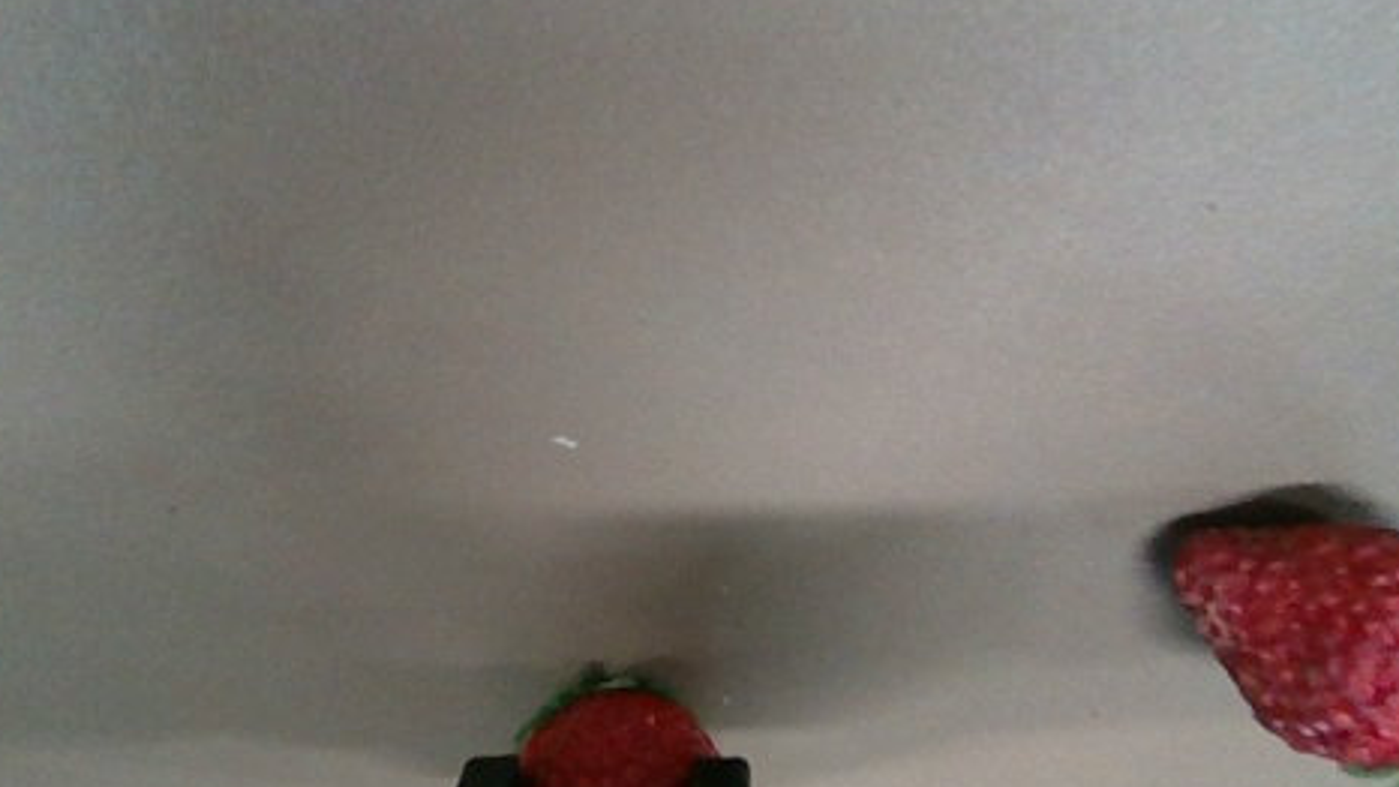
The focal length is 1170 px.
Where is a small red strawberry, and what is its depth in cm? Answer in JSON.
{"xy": [1367, 650], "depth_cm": 13.1}
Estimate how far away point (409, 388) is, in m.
0.140
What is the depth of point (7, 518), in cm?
15.3
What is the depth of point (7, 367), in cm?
13.9
